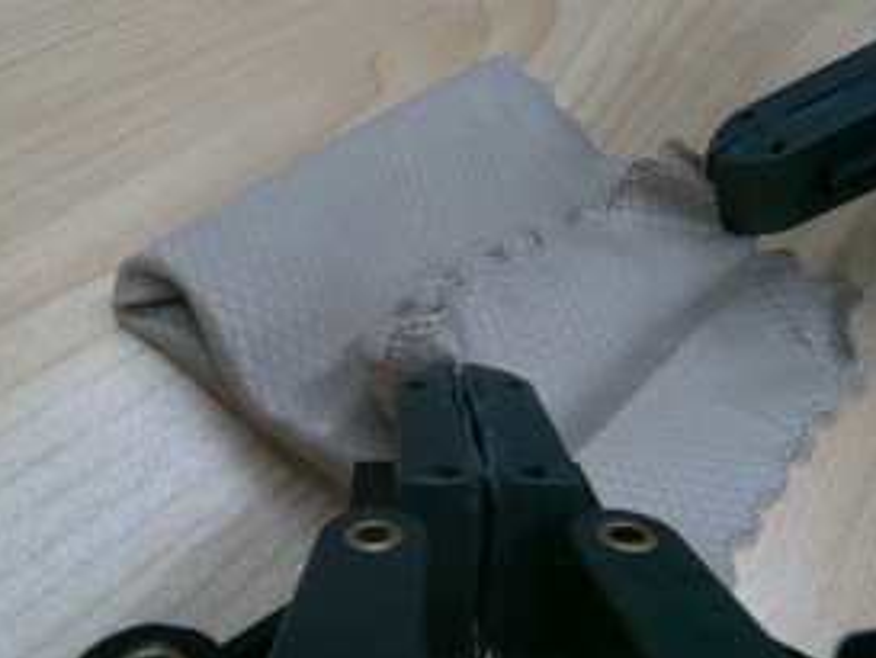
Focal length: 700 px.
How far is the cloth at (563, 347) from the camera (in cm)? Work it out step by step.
Physical size ≈ 11.8 cm
Endpoints: (281, 174), (784, 483)
Size in the image = √((784 - 281)² + (483 - 174)²) = 590 px
Distance from the camera = focal length · physical size / size in the image = 700 · 11.8 / 590 = 14.0 cm
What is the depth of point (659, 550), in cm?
6.8
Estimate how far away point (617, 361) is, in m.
0.13
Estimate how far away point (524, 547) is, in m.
0.08
